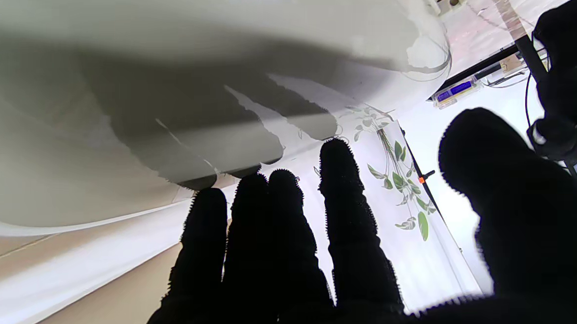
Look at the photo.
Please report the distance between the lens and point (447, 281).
973 millimetres
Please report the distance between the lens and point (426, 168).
1228 millimetres
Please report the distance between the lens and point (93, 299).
317 millimetres
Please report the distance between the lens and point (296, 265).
97 millimetres
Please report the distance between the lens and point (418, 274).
868 millimetres
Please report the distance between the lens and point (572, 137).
179 millimetres
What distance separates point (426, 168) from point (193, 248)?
1311 millimetres
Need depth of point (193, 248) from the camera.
100 millimetres
